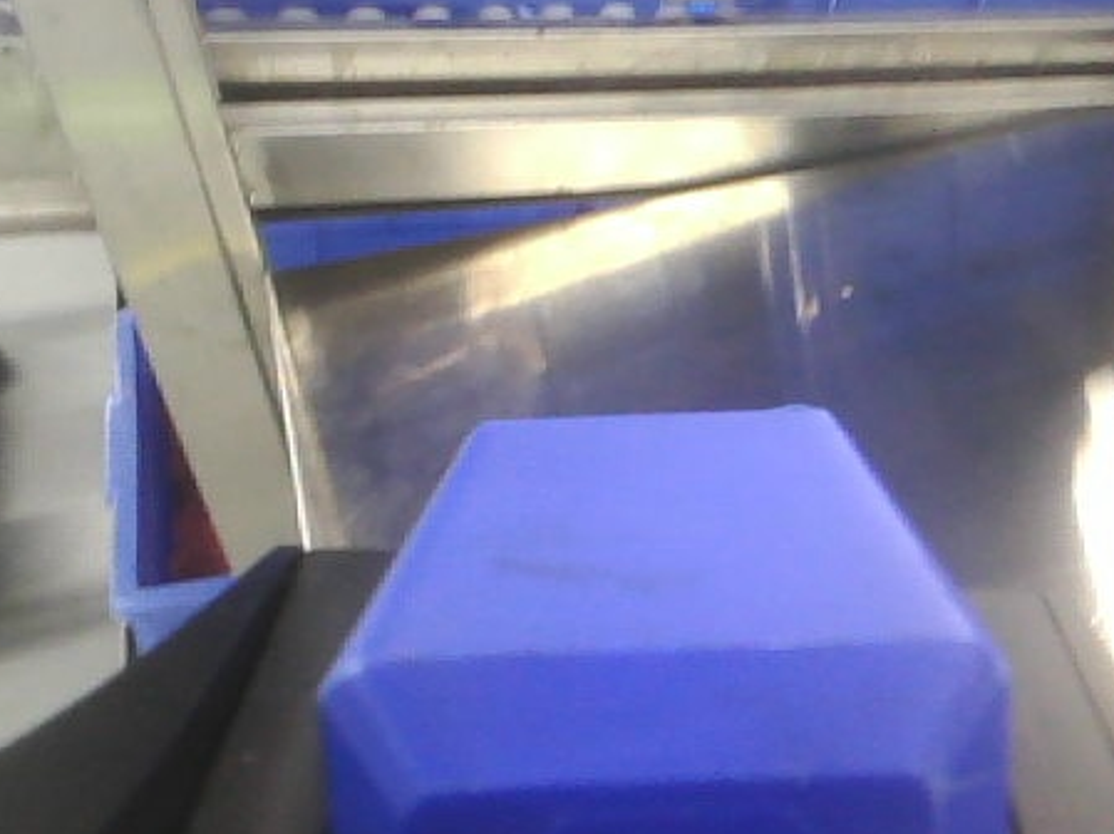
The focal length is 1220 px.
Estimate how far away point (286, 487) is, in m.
0.67
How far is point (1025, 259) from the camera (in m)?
0.60
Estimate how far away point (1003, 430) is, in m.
0.50
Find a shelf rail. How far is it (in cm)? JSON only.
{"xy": [700, 63], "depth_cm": 65.1}
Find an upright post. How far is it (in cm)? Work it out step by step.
Location: (117, 224)
Edges: (96, 213), (234, 164)
Span in the image = √((234 − 96)² + (213 − 164)²) = 146 px
True span ≈ 6.1 cm
Depth = focal length × true span / span in the image = 1220 × 6.1 / 146 = 51.0 cm
